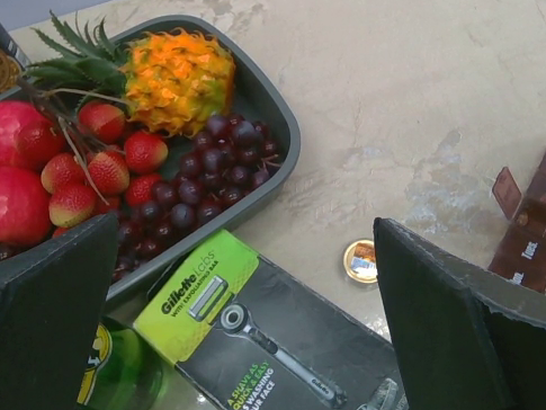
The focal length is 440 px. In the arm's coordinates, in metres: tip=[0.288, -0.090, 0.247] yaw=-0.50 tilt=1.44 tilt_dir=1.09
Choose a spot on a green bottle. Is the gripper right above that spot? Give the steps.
Green bottle: pixel (115, 379)
Spot straight below the gripper: (291, 341)
Offset right in the picture ~ -0.106 m
Offset up in the picture ~ -0.026 m
Picture right, in the arm's axes = (cos(yaw), sin(yaw)) = (cos(-0.50), sin(-0.50)) = (0.878, -0.479)
Picture up, in the arm's axes = (-sin(yaw), cos(yaw)) = (0.479, 0.878)
Move = offset right * picture right + offset up * picture up = -0.106 * (0.878, -0.479) + (-0.026) * (0.479, 0.878) = (-0.106, 0.028) m
New position = tip + move = (0.288, -0.090) + (-0.106, 0.028) = (0.182, -0.062) m
Length of the move = sqrt((-0.106)**2 + 0.028**2) = 0.110 m
Lined up (within 0.02 m)? 0.110 >= 0.02, so no
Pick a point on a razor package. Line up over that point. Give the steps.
Razor package: pixel (273, 344)
Spot straight below the gripper: (291, 341)
Offset right in the picture ~ -0.013 m
Offset up in the picture ~ -0.001 m
Picture right, in the arm's axes = (cos(yaw), sin(yaw)) = (cos(-0.50), sin(-0.50)) = (0.878, -0.479)
Picture up, in the arm's axes = (-sin(yaw), cos(yaw)) = (0.479, 0.878)
Move = offset right * picture right + offset up * picture up = -0.013 * (0.878, -0.479) + (-0.001) * (0.479, 0.878) = (-0.012, 0.005) m
New position = tip + move = (0.288, -0.090) + (-0.012, 0.005) = (0.276, -0.085) m
Length of the move = sqrt((-0.012)**2 + 0.005**2) = 0.013 m
Already lined up (within 0.02 m)? 0.013 < 0.02, so yes
